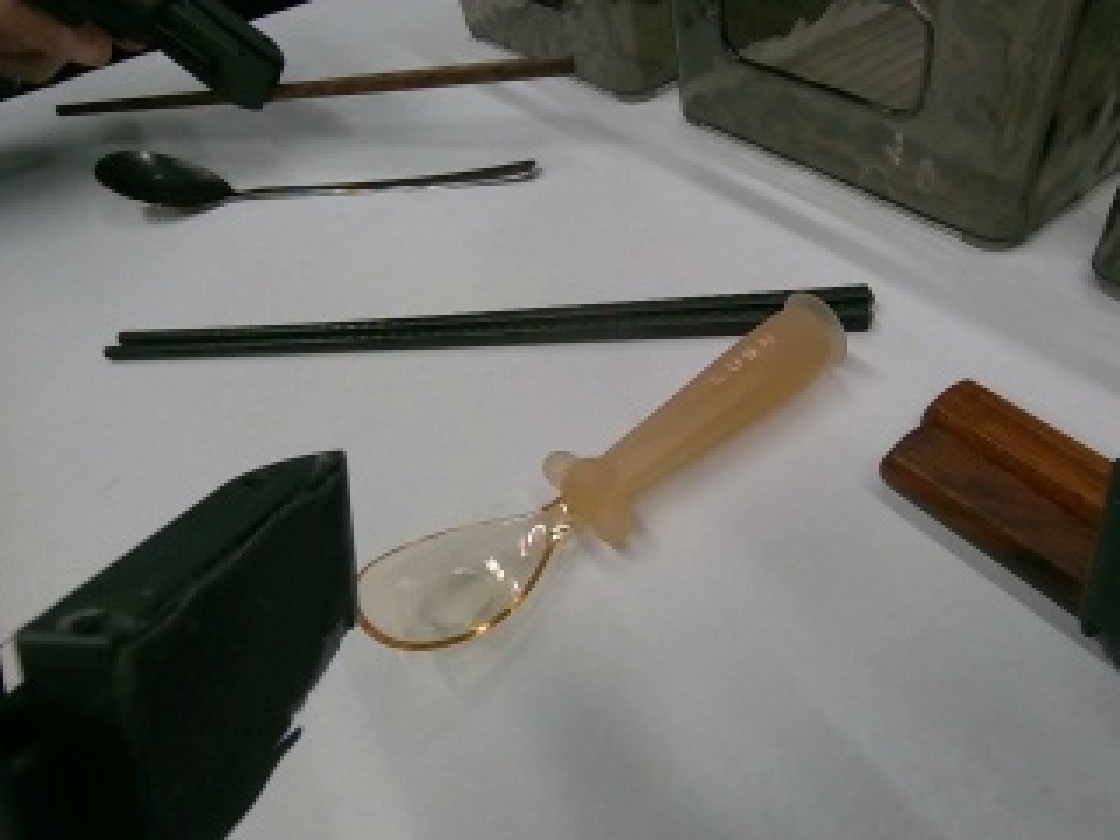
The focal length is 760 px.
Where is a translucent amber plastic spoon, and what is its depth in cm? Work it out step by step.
Position in the image: (446, 586)
Endpoints: (371, 633), (842, 335)
Size in pixels = sqrt((842 - 371)**2 + (633 - 335)**2) = 557 px
Real size ~ 12.8 cm
Depth = focal length * real size / size in pixels = 760 * 12.8 / 557 = 17.5 cm
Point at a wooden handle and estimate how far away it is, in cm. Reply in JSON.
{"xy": [988, 467], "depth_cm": 15.7}
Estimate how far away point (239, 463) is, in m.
0.205
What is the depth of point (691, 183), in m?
0.267
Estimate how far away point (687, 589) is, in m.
0.159
